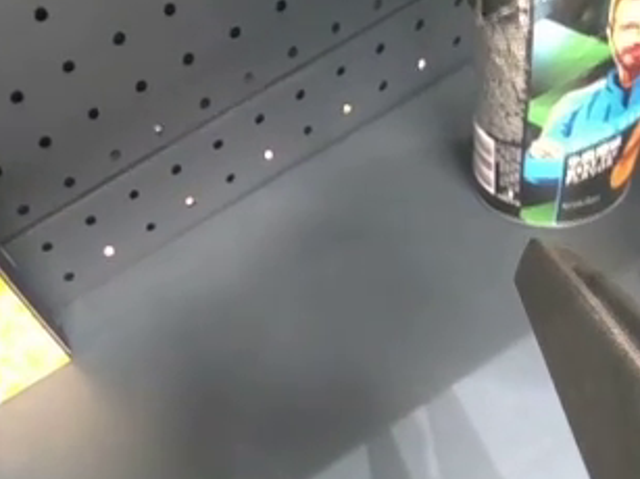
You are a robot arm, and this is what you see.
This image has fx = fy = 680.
The camera sees the surface at 611,157 at a depth of 0.31 metres.
In this photo, of the surface at 188,51 and the surface at 588,284, the one closer to the camera is the surface at 588,284.
In this image, the depth of the surface at 463,223 is roughly 0.35 metres.
The camera's distance to the surface at 378,123 is greater than its distance to the surface at 294,48 by 0.06 metres.
The z-distance from the camera to the surface at 286,132 is 0.37 metres.
The straight-line distance between the surface at 294,48 and the surface at 188,51 is 0.06 metres.
